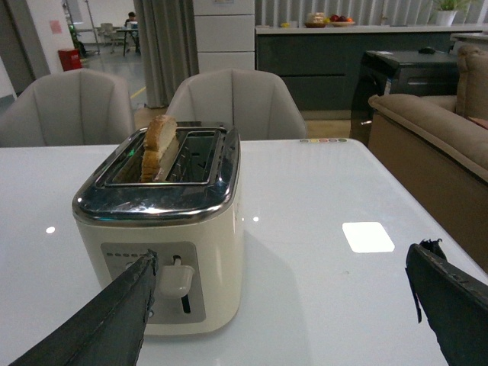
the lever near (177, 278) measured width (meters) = 0.027
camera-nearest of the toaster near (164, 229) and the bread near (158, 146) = toaster
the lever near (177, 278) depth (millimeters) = 253
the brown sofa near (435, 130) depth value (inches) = 46.0
